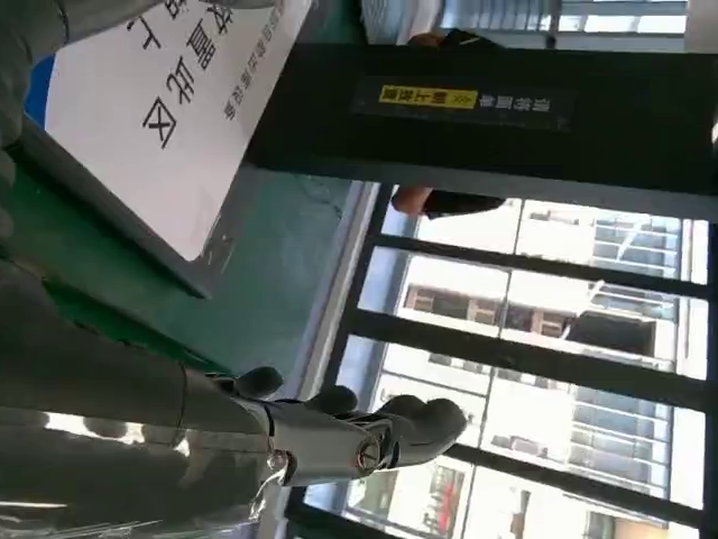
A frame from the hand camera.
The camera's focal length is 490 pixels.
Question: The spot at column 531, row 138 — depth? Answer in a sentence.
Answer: The distance between the camera and the spot at column 531, row 138 comes out to 17.3 in.

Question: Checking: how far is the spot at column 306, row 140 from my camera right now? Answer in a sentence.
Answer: The depth at the spot at column 306, row 140 is 20.1 in.

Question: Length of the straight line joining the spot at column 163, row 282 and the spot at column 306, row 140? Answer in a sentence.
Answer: The vector from the spot at column 163, row 282 to the spot at column 306, row 140 has a length of 8.1 in.

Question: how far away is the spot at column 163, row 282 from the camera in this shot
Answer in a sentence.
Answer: The distance between the lens and the spot at column 163, row 282 is 17.8 in.

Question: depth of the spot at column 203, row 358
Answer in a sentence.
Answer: The range from the camera to the spot at column 203, row 358 is 22.0 in.

